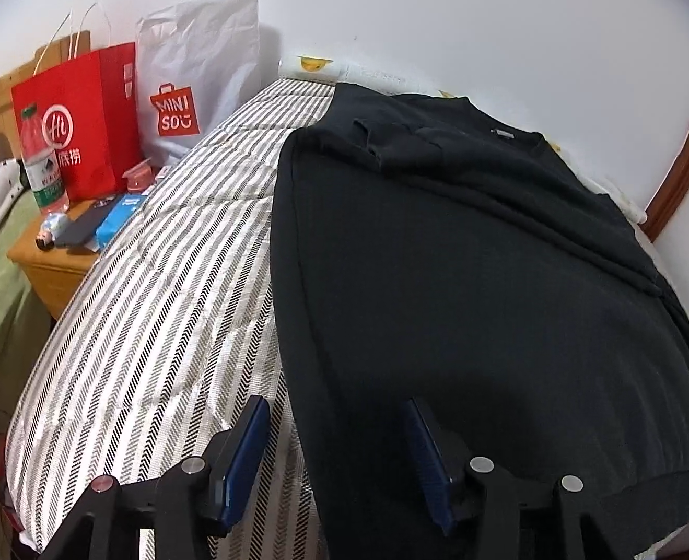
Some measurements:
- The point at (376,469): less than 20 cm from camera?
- Yes
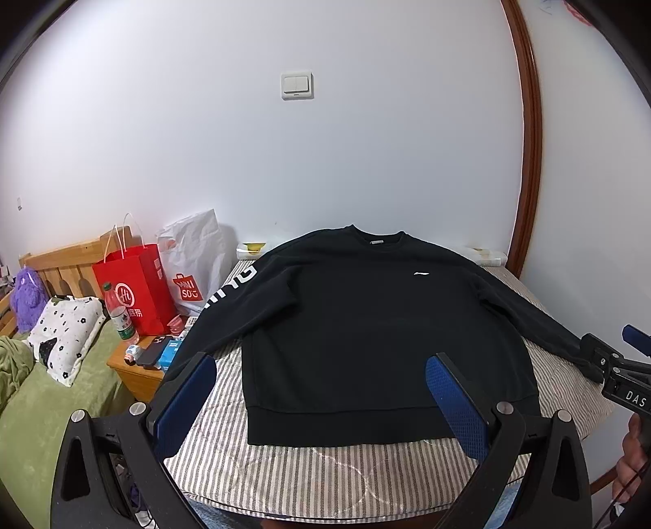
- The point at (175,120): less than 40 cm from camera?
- No
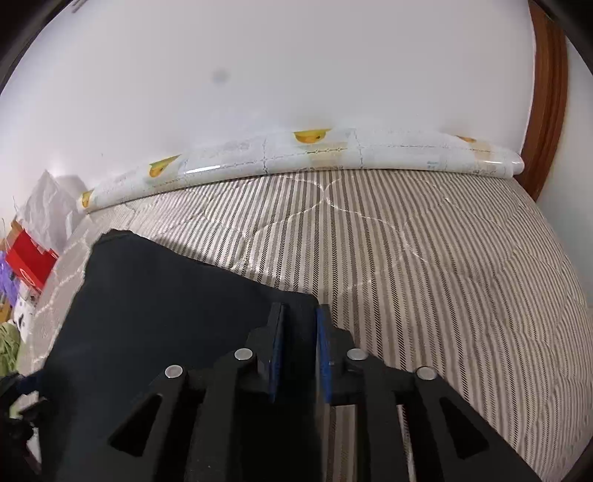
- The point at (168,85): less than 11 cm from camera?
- No
